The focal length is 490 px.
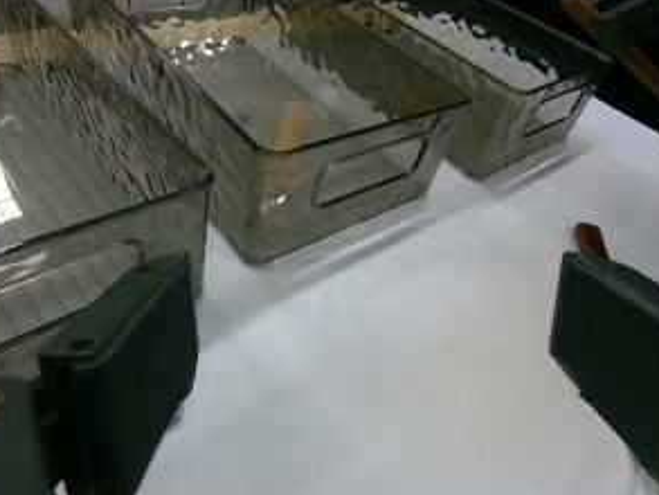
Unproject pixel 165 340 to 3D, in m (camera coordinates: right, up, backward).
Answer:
(-0.027, -0.015, -0.081)

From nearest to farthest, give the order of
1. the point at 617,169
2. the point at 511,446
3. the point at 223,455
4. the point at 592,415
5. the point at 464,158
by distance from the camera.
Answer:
the point at 223,455, the point at 511,446, the point at 592,415, the point at 464,158, the point at 617,169

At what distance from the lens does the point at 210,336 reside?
235 millimetres

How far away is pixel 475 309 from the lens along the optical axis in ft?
0.92

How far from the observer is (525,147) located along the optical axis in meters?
0.39

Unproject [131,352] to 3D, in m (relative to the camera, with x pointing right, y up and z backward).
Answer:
(-0.028, -0.015, -0.070)

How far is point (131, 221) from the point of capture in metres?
0.18

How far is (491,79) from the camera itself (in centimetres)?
33.0

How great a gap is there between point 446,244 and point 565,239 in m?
0.10

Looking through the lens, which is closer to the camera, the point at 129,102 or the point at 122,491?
the point at 122,491

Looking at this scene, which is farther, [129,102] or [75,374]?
[129,102]

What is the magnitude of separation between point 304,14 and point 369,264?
0.22m

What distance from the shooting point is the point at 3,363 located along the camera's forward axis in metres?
0.18

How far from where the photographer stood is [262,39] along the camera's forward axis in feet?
1.44

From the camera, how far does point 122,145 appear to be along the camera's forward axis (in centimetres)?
25.6

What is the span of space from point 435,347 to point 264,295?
0.307 ft

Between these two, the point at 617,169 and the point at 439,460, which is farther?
the point at 617,169

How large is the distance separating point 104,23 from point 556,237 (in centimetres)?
33.5

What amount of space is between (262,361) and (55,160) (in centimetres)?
18.0

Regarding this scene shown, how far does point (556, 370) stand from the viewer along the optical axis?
260mm

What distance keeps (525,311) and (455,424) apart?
3.69 inches

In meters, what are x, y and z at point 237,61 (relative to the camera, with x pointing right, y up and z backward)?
(-0.081, 0.163, -0.428)

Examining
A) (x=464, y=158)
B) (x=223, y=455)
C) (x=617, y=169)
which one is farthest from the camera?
(x=617, y=169)
